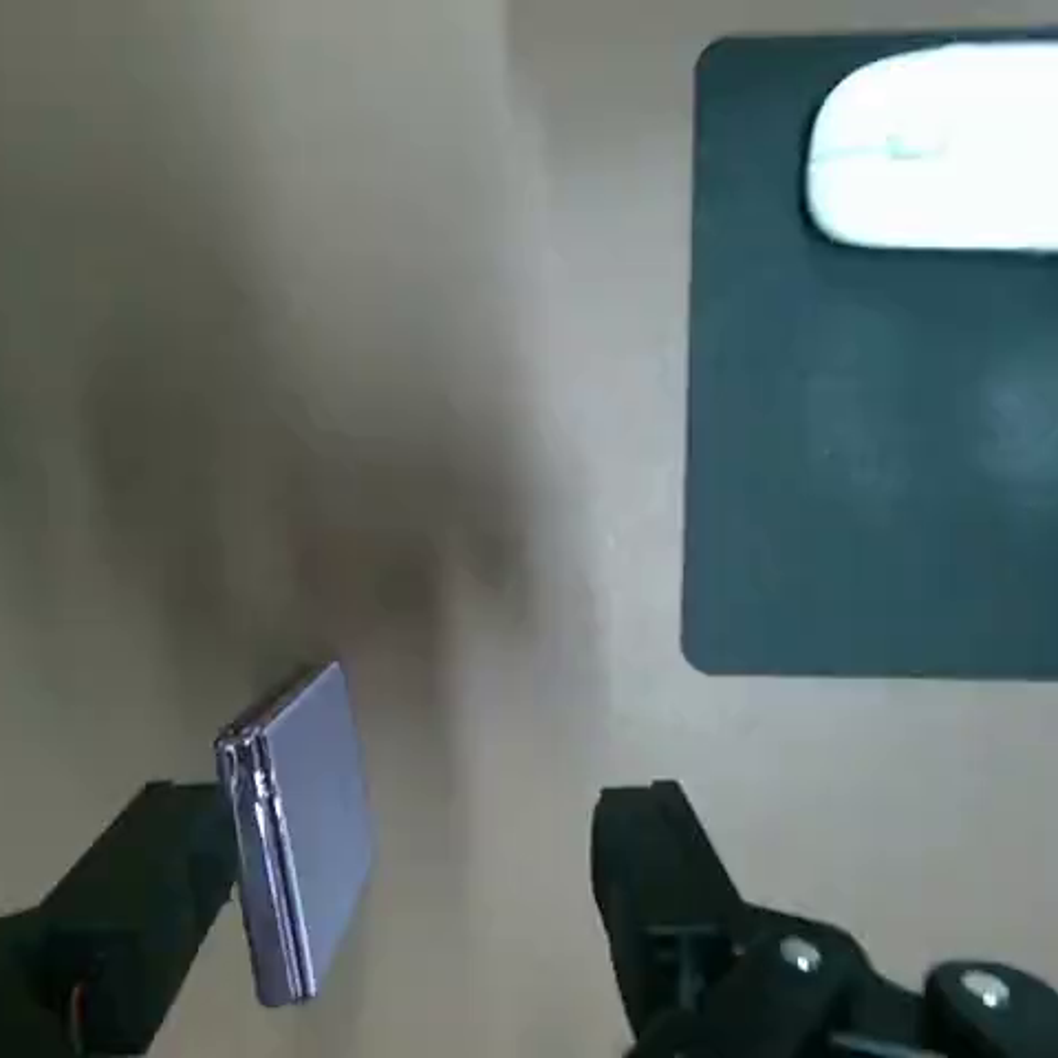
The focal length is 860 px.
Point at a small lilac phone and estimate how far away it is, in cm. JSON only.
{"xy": [292, 827], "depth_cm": 21.9}
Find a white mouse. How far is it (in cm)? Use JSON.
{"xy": [981, 159], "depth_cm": 25.0}
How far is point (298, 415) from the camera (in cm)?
29.8
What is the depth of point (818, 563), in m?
0.287
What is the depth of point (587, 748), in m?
0.299
